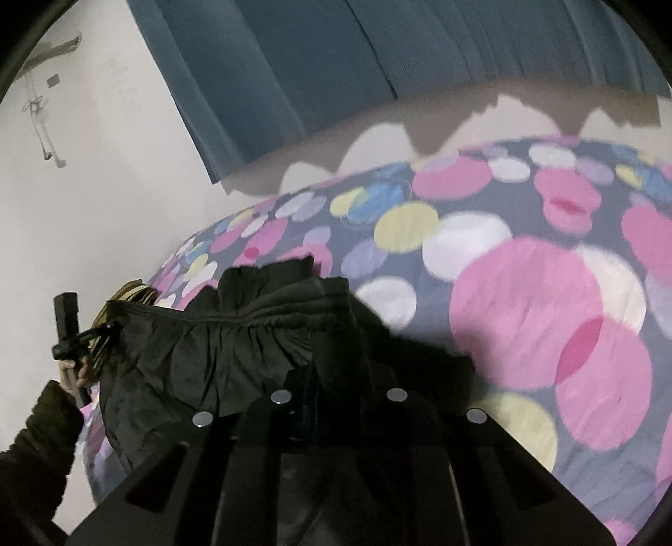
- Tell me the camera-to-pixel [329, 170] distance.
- Around 69.4cm
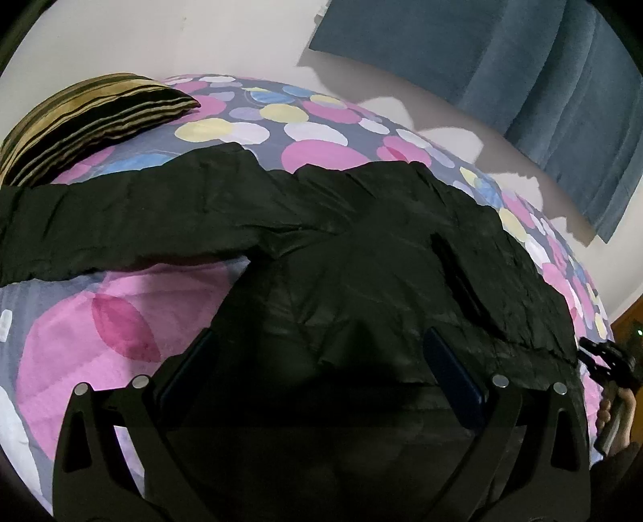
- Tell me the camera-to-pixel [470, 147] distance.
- Around 66.4cm
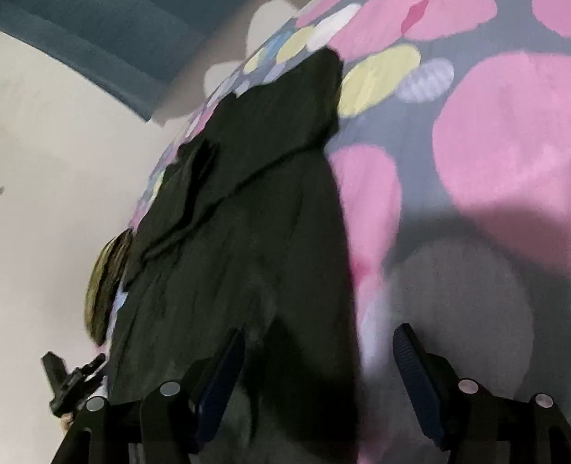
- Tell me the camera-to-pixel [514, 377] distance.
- Around 6.3cm
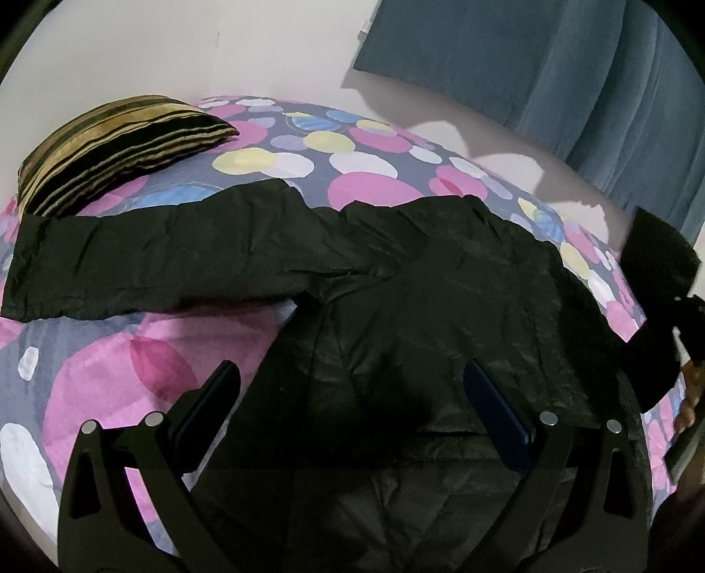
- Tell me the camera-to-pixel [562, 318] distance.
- Around 28.0cm
